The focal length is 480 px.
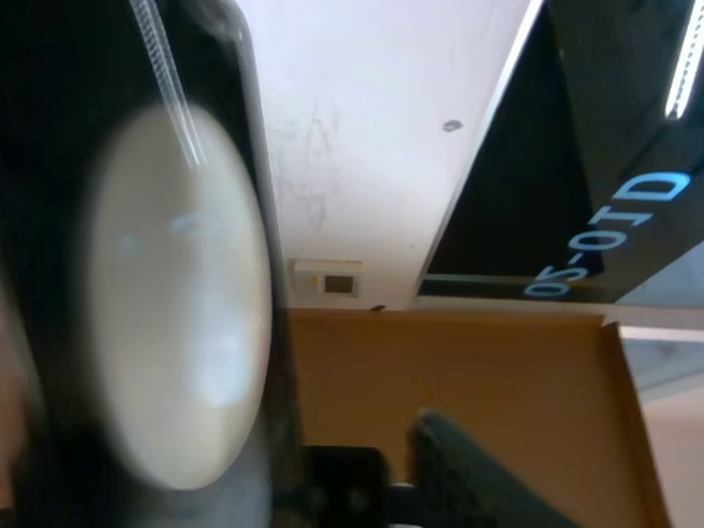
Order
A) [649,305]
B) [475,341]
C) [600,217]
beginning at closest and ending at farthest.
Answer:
[600,217], [475,341], [649,305]

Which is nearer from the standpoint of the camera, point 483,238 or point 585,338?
point 483,238

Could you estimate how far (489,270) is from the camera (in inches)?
37.13

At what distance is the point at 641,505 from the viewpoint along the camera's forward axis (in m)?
0.848

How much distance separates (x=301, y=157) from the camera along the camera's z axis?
59.7 centimetres

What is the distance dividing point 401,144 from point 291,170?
0.146 meters

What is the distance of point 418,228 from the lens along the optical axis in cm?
74.9

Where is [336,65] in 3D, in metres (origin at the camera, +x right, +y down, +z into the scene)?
(-0.016, -0.199, 0.476)

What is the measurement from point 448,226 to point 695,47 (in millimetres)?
377

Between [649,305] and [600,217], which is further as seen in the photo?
[649,305]

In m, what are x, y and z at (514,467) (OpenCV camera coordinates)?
(0.283, 0.358, 0.862)

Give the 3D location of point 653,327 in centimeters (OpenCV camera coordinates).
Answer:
(66.6, 14.2, 111.6)

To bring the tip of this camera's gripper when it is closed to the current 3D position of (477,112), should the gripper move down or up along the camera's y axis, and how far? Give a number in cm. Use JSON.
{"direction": "up", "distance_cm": 20.0}

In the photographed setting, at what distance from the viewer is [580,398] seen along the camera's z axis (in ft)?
3.079

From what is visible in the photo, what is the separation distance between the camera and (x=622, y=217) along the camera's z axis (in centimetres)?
77.8

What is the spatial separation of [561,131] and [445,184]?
14.8 cm

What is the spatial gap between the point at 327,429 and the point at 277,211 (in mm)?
425

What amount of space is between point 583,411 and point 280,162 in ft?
2.406

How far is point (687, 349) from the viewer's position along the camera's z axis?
146.1 cm

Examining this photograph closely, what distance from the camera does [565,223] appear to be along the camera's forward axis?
0.791 meters

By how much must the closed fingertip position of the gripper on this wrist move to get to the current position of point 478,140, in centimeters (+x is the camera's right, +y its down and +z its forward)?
(15.9, -18.2, 48.9)

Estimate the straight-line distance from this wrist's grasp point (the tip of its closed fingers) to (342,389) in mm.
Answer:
849

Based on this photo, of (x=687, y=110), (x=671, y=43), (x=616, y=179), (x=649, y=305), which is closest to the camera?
(x=671, y=43)

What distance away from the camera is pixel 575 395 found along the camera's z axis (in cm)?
94.0

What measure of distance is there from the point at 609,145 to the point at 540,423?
0.526 m

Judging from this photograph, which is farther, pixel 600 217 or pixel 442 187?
pixel 600 217

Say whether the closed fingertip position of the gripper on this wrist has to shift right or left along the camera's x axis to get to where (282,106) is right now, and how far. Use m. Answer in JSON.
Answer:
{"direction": "left", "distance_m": 0.068}
